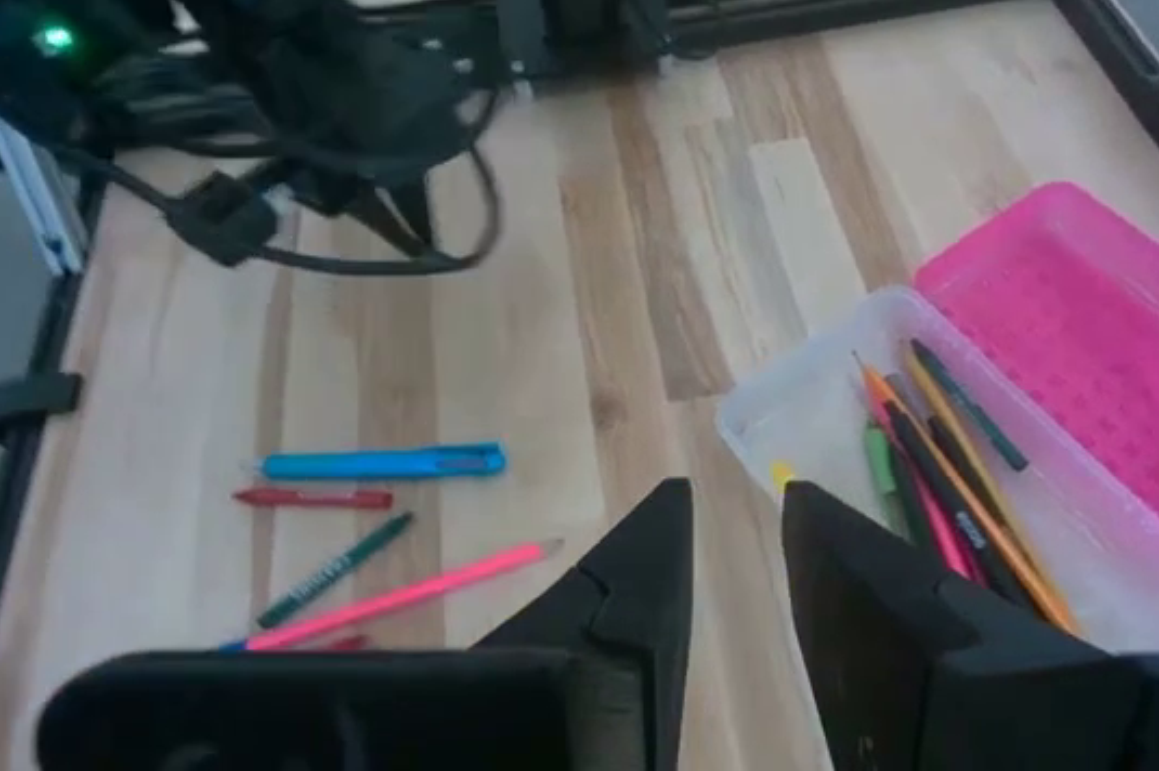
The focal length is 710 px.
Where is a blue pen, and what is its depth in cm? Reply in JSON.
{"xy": [475, 458], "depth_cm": 37.8}
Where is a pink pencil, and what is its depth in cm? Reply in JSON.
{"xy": [527, 553], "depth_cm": 35.9}
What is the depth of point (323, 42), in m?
0.30
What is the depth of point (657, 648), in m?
0.06
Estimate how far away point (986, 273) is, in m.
0.42
